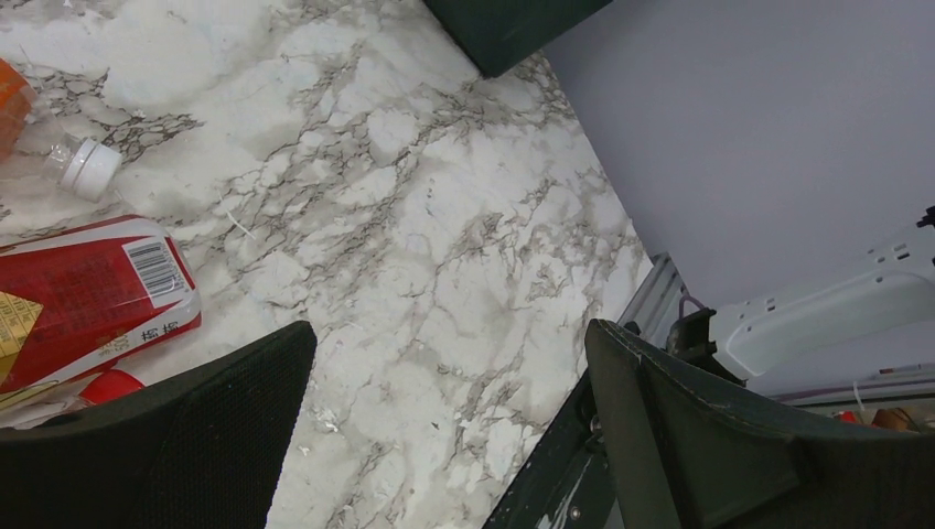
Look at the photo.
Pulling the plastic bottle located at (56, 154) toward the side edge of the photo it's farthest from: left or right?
Right
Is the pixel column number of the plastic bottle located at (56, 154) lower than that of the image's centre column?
Yes
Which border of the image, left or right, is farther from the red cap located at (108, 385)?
Right
